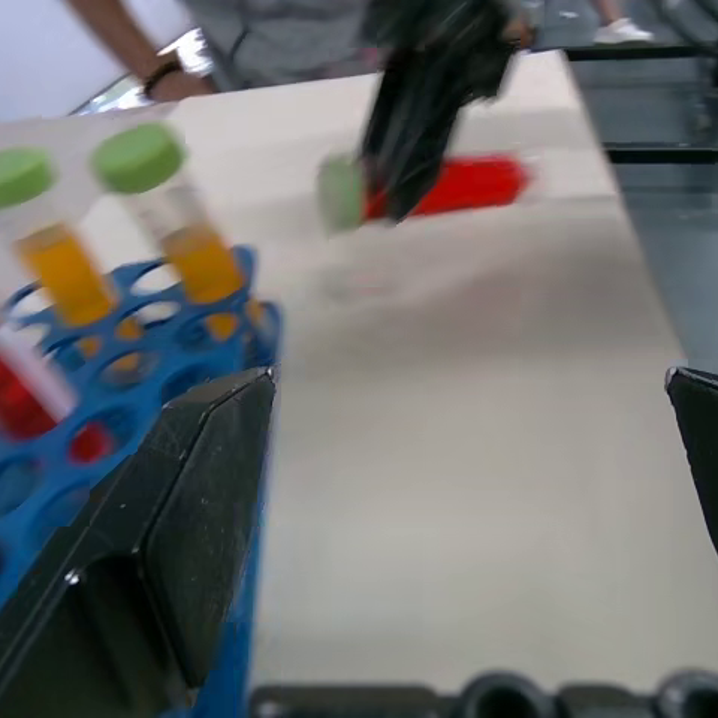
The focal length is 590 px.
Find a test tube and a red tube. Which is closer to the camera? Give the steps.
Test tube: at (141, 163), depth ≈ 21.9 cm
Red tube: at (492, 180), depth ≈ 31.5 cm
Compare the depths: 21.9 < 31.5
Closer: test tube
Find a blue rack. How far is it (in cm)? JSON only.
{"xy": [38, 489], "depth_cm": 20.0}
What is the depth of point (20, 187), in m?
0.225
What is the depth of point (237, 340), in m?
0.251
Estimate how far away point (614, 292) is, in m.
0.308
